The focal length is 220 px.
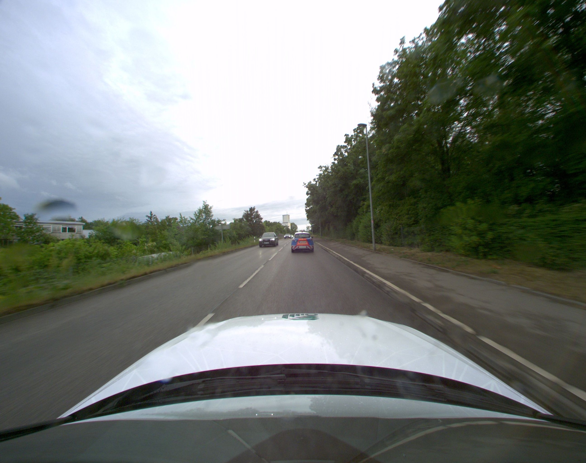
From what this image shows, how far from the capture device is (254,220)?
4115 cm

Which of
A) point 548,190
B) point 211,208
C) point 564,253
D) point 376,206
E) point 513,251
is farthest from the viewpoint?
point 211,208

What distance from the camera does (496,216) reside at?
24.9ft

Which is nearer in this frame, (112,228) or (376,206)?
(376,206)

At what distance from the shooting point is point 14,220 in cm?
4450

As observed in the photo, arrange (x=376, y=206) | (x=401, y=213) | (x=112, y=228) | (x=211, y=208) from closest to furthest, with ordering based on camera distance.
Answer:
(x=401, y=213)
(x=376, y=206)
(x=211, y=208)
(x=112, y=228)

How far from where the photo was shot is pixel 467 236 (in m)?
7.88

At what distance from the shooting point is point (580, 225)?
5.05 metres

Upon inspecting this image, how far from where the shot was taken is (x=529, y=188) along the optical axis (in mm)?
7068

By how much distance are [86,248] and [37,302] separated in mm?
21935

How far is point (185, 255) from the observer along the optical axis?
12.5m

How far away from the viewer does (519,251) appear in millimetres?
6488

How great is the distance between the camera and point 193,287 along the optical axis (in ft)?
21.1

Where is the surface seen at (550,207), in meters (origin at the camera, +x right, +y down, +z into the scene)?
(8.02, -0.71, 6.95)

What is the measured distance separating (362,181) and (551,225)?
58.6ft

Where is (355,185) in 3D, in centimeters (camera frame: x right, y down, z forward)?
(618, -471, 2339)

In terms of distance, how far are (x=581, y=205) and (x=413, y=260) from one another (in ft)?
14.7

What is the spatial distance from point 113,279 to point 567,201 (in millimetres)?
13618

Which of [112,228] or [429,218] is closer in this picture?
[429,218]

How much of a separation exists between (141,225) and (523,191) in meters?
73.7

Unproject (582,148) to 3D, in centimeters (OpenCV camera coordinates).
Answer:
(681, -192, 523)

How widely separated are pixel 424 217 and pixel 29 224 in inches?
2945

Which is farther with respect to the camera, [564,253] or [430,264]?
[430,264]
